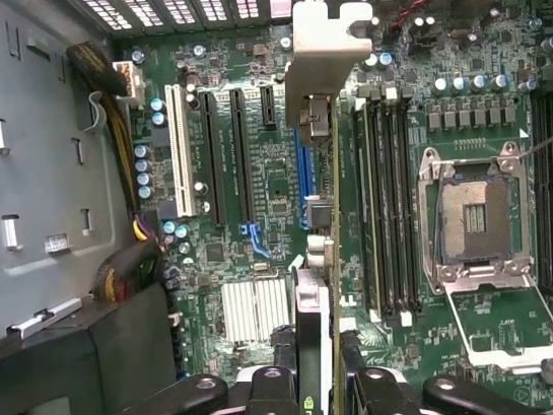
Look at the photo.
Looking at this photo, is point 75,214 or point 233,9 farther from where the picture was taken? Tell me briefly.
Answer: That's point 233,9.
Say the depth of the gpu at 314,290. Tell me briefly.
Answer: Somewhere near 137mm.
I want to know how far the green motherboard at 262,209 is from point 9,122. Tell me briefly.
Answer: Close to 153mm.
